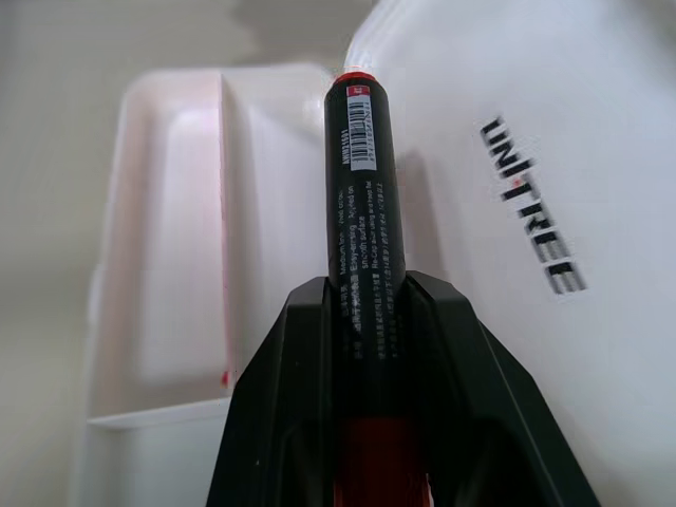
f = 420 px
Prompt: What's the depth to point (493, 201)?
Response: Close to 114 mm.

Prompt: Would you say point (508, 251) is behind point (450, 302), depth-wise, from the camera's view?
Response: yes

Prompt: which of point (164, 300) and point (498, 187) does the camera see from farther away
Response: Probably point (164, 300).

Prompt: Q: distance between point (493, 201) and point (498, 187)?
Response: About 4 mm, straight-line.

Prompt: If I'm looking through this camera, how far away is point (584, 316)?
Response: Depth: 92 mm.

